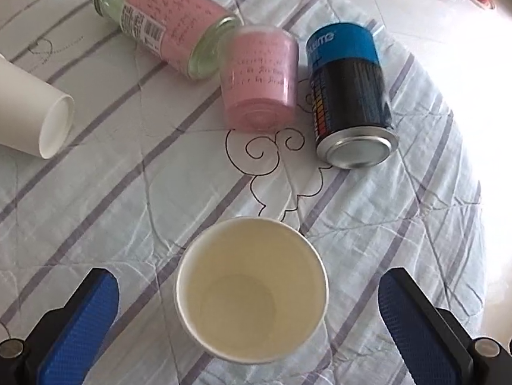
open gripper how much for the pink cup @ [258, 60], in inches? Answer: 2.3
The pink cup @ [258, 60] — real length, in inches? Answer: 3.3
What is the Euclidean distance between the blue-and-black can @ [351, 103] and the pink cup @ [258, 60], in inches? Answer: 3.0
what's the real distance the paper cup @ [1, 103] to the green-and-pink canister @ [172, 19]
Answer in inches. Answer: 5.8
